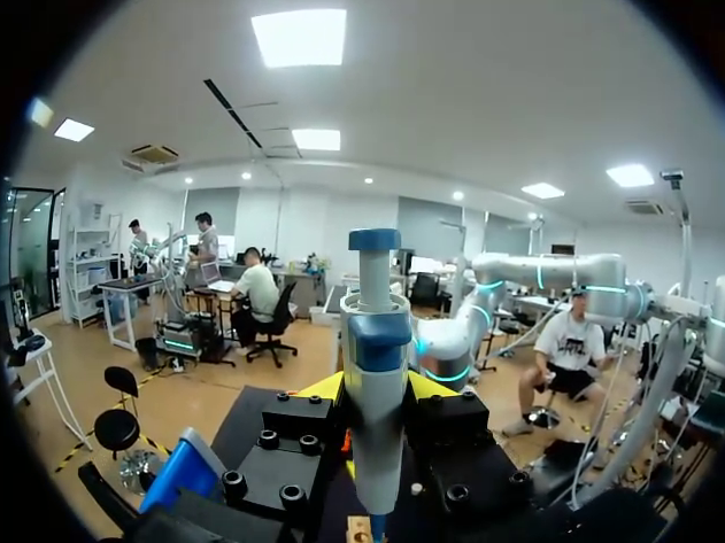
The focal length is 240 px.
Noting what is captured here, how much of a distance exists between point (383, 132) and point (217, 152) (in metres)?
2.53

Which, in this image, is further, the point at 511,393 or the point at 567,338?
the point at 511,393

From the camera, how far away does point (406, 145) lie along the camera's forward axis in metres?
2.85

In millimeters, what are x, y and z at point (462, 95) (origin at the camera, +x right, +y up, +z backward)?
(820, 1512, -1548)

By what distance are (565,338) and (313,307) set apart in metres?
3.49

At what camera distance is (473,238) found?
576.0cm

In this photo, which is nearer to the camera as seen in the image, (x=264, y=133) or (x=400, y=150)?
(x=264, y=133)

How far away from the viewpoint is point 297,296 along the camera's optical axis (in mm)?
3897

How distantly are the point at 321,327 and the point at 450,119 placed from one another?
128.60 inches

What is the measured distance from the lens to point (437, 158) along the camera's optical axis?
317.2 cm

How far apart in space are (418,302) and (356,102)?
126.95 inches

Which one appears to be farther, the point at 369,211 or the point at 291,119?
the point at 369,211

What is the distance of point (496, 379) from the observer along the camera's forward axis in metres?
2.22

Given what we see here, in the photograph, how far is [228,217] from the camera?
5.03 metres

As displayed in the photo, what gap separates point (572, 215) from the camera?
13.458ft

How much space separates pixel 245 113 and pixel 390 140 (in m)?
1.79

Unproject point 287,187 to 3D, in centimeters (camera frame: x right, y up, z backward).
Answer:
(-165.4, 185.7, -499.9)

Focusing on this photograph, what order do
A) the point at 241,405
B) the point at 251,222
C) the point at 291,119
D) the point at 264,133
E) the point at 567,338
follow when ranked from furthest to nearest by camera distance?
the point at 251,222 > the point at 264,133 > the point at 291,119 > the point at 567,338 > the point at 241,405

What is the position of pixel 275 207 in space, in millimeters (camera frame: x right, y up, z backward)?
(-1927, 1427, -5022)

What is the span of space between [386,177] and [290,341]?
310.3 cm

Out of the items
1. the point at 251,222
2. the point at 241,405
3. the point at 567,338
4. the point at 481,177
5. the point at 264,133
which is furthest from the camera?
the point at 251,222

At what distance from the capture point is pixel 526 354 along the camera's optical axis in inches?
114.39

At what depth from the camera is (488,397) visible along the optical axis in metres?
1.88
